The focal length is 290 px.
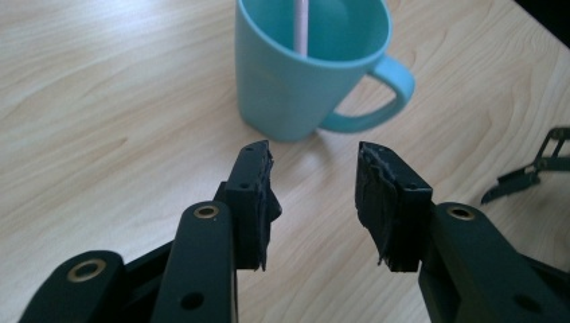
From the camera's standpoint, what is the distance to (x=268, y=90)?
172 mm

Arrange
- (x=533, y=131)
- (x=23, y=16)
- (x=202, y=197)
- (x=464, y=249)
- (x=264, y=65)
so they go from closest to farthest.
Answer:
(x=464, y=249) → (x=264, y=65) → (x=202, y=197) → (x=23, y=16) → (x=533, y=131)

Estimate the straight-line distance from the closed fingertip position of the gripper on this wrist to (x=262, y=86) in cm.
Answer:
8.1

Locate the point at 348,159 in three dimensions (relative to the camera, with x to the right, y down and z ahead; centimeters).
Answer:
(5.3, -0.1, 23.8)

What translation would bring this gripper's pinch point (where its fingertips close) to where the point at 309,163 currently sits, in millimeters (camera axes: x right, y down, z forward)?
(10, -5, 116)

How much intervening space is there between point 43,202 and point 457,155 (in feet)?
1.057

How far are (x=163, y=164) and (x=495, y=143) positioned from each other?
0.303 metres

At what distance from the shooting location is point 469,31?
0.346 metres

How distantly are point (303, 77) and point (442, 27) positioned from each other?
0.281 meters

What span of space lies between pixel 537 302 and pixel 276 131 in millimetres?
181

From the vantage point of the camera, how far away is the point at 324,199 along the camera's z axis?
0.219 meters

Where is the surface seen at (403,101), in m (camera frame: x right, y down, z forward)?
(0.070, -0.035, 0.169)

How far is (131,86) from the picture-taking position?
0.222 metres

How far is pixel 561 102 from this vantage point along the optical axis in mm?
331

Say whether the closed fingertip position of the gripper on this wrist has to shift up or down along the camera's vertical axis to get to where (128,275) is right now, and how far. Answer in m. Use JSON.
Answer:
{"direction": "down", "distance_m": 0.018}

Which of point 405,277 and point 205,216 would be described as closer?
point 205,216

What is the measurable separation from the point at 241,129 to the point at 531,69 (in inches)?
14.11

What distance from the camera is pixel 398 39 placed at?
1.020ft

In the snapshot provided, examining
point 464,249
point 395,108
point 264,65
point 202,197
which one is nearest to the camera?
point 464,249

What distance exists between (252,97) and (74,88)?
0.443ft

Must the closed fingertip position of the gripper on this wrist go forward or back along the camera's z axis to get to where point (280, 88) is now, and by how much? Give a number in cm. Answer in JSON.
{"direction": "forward", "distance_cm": 5.3}

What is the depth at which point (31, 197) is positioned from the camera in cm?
17.8

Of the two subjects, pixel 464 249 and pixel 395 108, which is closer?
pixel 464 249

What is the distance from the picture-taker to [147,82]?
0.226 m

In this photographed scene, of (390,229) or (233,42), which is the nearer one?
(390,229)

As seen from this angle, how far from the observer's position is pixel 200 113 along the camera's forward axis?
0.225 metres

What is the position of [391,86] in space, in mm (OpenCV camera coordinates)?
(61, -42, 163)
